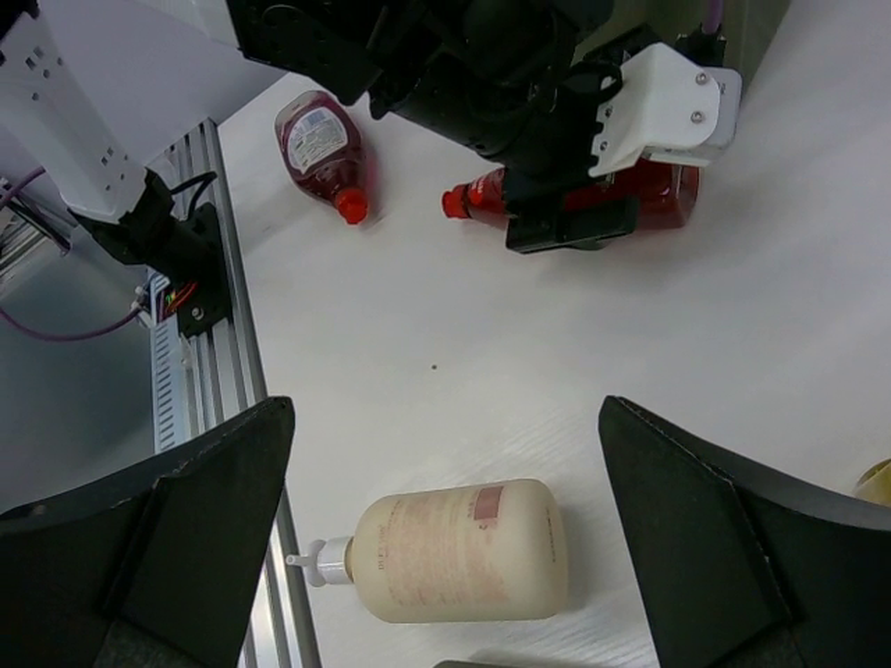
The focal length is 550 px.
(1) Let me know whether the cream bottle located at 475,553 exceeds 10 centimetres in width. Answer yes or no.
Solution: No
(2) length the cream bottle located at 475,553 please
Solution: 17.3 centimetres
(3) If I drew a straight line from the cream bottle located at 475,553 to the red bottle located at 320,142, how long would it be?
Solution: 46.0 centimetres
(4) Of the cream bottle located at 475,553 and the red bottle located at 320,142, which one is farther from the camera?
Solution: The red bottle
